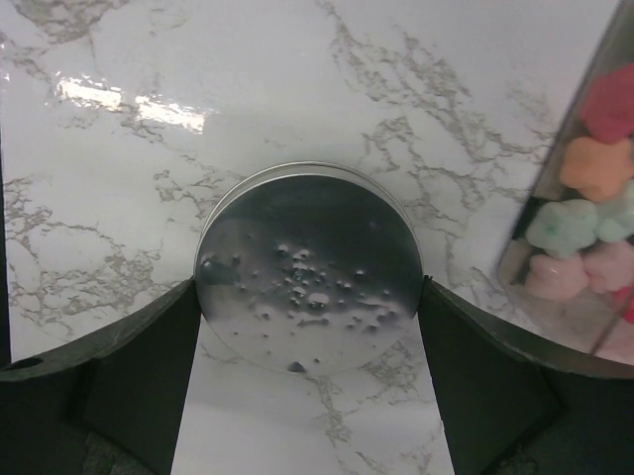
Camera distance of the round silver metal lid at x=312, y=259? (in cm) ~13.3 centimeters.
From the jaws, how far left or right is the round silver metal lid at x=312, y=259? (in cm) Right by 0.1 centimeters.
